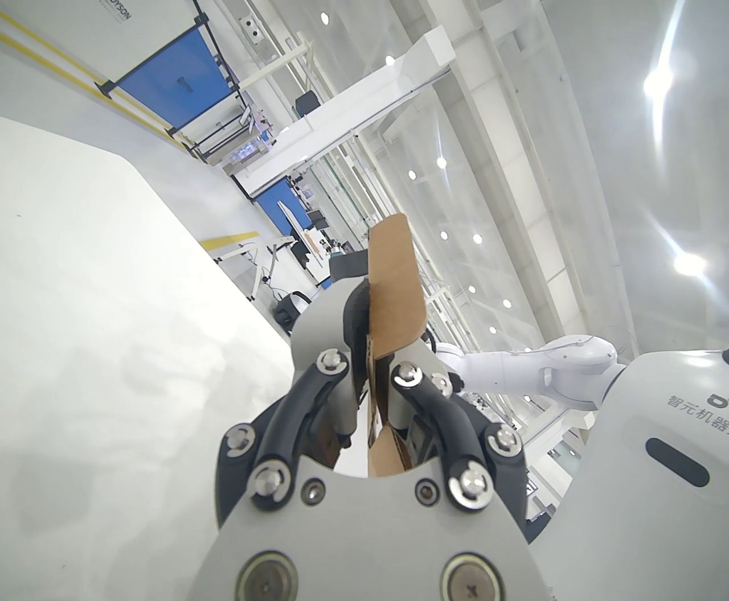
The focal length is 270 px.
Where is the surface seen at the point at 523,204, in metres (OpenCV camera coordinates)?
(2.156, -1.371, 3.826)

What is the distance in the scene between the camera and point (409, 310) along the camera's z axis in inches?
4.30

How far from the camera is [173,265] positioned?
424mm

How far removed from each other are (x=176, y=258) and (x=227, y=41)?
609.2 centimetres

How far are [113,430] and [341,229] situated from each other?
633.8 cm

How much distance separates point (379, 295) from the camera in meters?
0.121

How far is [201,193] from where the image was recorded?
3.092 meters

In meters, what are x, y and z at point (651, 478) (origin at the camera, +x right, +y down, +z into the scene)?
(0.324, 0.208, 0.280)

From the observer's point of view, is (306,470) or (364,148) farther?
(364,148)

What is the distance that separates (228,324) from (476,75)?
4.197m

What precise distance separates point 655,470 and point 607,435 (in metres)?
0.071

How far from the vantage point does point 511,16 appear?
259.3 centimetres

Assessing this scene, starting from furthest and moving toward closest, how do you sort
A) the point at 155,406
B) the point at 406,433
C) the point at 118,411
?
the point at 155,406 > the point at 118,411 > the point at 406,433

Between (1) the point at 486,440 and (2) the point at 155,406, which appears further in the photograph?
(2) the point at 155,406

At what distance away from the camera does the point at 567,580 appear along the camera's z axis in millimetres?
295

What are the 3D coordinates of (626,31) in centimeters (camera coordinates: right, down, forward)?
(215.1, -229.2, 192.6)

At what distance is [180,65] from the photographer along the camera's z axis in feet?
7.842

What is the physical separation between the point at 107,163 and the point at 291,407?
588 millimetres

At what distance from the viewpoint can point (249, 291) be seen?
256.0 cm

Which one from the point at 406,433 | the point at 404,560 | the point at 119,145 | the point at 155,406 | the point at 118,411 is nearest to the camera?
the point at 404,560

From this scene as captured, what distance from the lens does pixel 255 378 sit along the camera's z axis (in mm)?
437

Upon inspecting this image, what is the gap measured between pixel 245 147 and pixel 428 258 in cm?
425.0

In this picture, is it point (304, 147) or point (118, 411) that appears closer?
point (118, 411)
